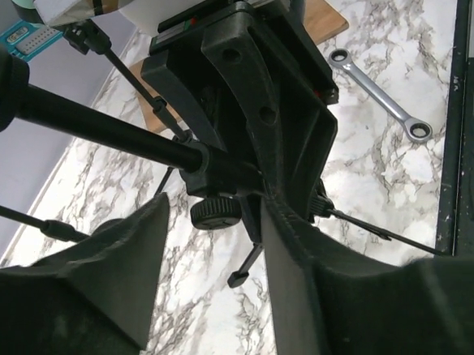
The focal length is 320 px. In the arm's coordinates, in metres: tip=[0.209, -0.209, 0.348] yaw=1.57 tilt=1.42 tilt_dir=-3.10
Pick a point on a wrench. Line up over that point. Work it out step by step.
Wrench: at (419, 131)
Where the gripper would land: (217, 204)
Offset right in the picture ≈ 0.192 m
Offset up in the picture ≈ 0.222 m
Picture right, in the arm's axes = (cos(yaw), sin(yaw)) = (cos(1.57), sin(1.57)) = (0.001, 1.000)
Picture up, in the arm's axes = (-sin(yaw), cos(yaw)) = (-1.000, 0.001)
Move = offset right * picture right + offset up * picture up = 0.192 * (0.001, 1.000) + 0.222 * (-1.000, 0.001) = (-0.222, 0.192) m
Goal = tip + move = (0.209, -0.209) + (-0.222, 0.192) = (-0.013, -0.017) m
Length of the move = sqrt((-0.222)^2 + 0.192^2) = 0.294 m
Lined up before moving (within 0.02 m)? 0.294 >= 0.02, so no
